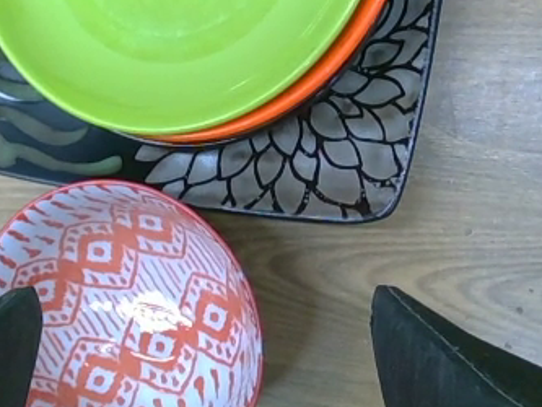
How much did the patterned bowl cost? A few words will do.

Can't tell from the photo.

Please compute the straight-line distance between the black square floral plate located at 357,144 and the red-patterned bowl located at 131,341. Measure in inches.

Roughly 5.1 in.

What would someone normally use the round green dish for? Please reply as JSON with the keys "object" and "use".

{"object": "green plate", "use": "serving or eating food"}

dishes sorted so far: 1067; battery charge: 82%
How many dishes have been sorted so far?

So far, 1067 dishes have been sorted.

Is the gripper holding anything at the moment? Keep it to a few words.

No, it looks empty.

